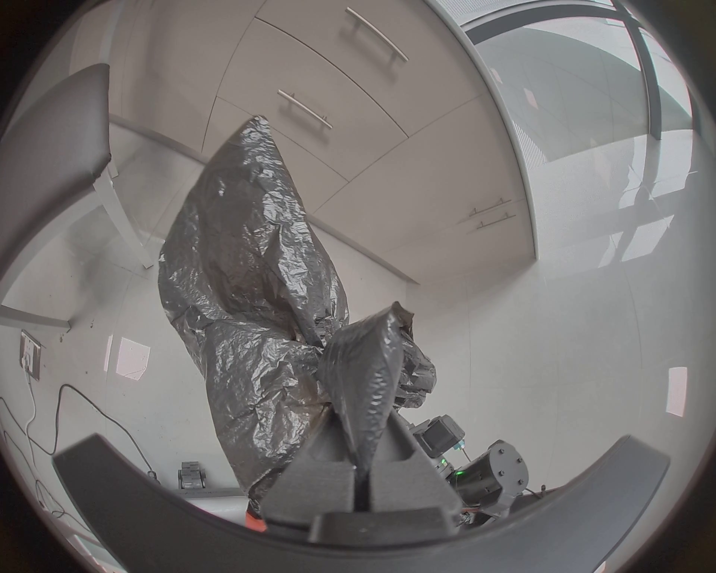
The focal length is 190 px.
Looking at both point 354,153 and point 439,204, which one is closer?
point 354,153

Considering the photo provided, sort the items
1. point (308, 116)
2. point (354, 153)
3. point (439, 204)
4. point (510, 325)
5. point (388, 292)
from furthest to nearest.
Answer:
point (388, 292) > point (510, 325) > point (439, 204) > point (354, 153) > point (308, 116)

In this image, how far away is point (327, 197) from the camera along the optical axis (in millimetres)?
628

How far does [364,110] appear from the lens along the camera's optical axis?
13.47 inches

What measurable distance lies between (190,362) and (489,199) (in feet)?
3.40

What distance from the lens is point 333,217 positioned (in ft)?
2.39

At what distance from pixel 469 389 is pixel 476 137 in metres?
0.99

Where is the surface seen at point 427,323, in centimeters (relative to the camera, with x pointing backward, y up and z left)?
(-105.1, -21.1, -39.2)

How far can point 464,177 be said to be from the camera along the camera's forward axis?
46.7 centimetres

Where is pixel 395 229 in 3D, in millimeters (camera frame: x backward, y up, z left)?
(-748, 229, -148)

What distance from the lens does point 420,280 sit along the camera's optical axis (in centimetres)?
113.3

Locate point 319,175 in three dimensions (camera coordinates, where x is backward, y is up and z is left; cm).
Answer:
(-54.1, 34.4, 12.2)

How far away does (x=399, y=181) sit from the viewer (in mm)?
527

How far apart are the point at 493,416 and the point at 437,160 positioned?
1.02 meters

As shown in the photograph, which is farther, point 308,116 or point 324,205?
point 324,205

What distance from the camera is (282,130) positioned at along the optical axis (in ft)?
1.30

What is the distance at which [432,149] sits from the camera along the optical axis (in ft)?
1.35

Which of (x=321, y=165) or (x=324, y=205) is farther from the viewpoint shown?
(x=324, y=205)

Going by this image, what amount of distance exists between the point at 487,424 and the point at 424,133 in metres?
1.12

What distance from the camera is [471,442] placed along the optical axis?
67.4cm

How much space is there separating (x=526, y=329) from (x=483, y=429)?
1.621 ft

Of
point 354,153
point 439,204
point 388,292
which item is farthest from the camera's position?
point 388,292

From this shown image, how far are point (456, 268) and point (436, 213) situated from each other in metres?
0.44
